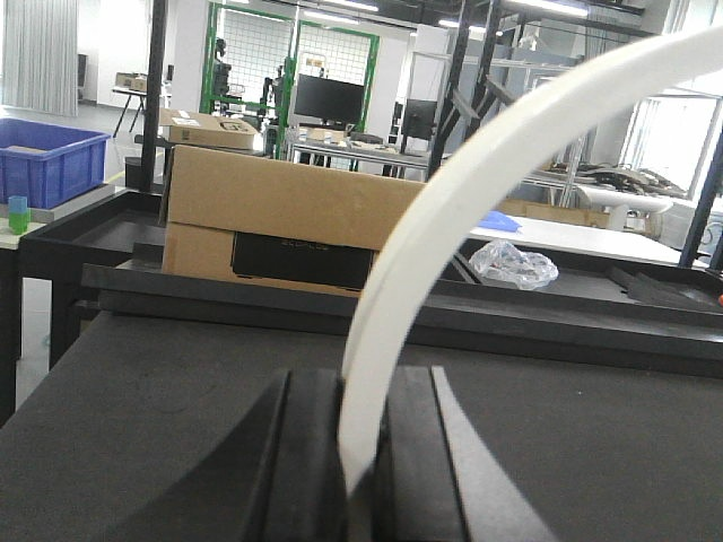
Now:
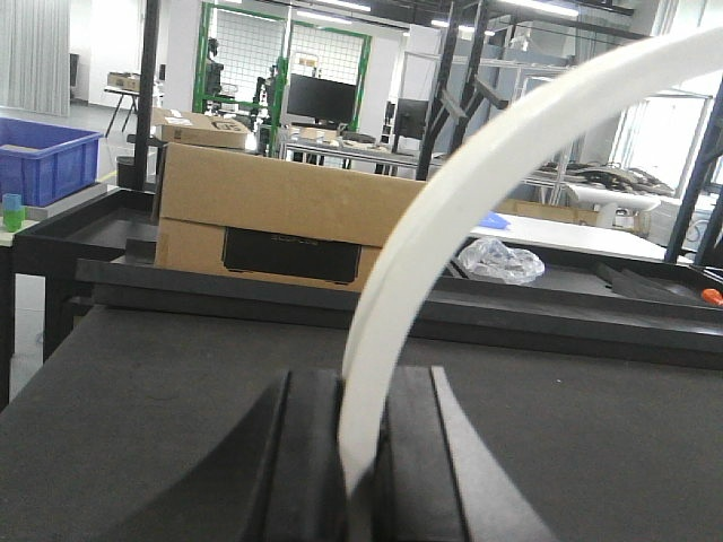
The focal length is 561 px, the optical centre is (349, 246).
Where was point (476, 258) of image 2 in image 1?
[487, 261]
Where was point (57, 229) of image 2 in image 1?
[63, 232]
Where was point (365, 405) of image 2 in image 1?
moved
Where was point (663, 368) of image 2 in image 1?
[684, 378]
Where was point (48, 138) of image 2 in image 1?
[55, 139]
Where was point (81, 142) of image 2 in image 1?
[89, 143]
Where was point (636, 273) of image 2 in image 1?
[651, 278]
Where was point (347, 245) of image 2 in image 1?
[359, 251]
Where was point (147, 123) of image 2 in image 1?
[155, 124]
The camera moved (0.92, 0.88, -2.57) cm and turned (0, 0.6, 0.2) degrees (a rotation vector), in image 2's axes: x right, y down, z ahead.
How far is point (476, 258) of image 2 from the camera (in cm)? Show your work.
Match in image 1: (487, 261)
Lens distortion: small
Corrected for the turn = (487, 261) rotated by (0, -0.6, -0.2) degrees = (481, 260)
Disparity in x = 481 - 476 = 5 px, too small to triangulate
Estimated depth ≈ 180.0 cm
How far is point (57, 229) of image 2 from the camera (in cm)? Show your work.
Match in image 1: (63, 232)
Lens distortion: small
Corrected for the turn = (63, 232) rotated by (0, -0.6, -0.2) degrees = (56, 233)
Disparity in y = 233 - 229 = 4 px, too small to triangulate
Estimated depth ≈ 139.5 cm
